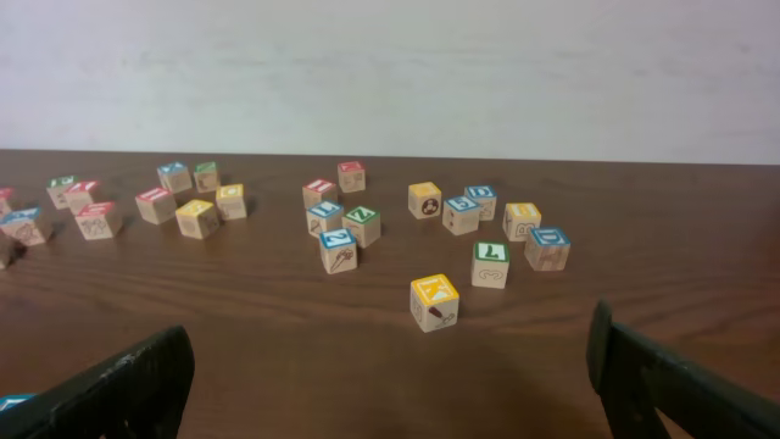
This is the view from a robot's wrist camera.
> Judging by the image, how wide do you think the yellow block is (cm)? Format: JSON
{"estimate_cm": 4.1}
